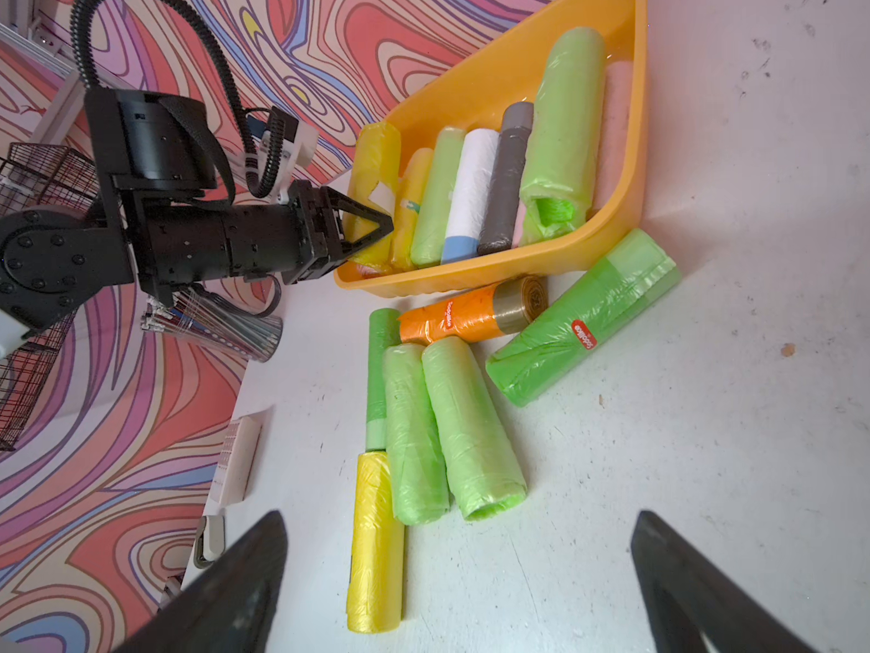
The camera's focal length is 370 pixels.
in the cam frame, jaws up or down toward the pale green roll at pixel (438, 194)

Up

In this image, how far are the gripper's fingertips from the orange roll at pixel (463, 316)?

Approx. 251 mm

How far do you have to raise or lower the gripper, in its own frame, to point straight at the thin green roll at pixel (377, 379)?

141 mm down

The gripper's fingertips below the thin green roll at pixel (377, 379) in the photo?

Yes

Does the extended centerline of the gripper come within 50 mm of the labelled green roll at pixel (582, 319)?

No

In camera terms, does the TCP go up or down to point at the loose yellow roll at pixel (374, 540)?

Down

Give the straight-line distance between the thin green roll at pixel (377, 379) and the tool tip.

Approx. 312 mm

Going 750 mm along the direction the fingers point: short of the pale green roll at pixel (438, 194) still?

No

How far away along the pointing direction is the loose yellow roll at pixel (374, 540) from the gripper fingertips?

Approx. 150 mm

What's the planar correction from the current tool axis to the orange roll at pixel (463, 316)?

2 mm right, 61 mm down

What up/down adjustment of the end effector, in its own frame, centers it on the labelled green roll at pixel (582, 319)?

31 mm down

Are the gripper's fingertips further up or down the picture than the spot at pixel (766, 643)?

Up

